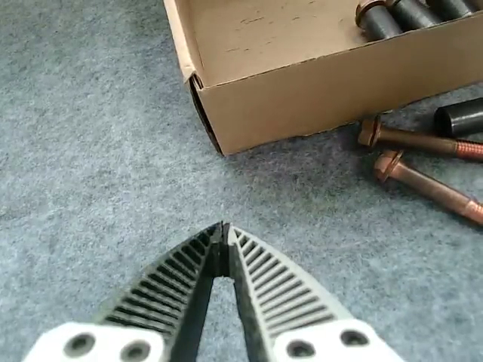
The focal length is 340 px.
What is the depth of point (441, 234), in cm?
16.0
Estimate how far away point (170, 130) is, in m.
0.217
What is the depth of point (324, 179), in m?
0.183
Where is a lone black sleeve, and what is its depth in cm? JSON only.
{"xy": [459, 116], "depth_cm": 17.0}
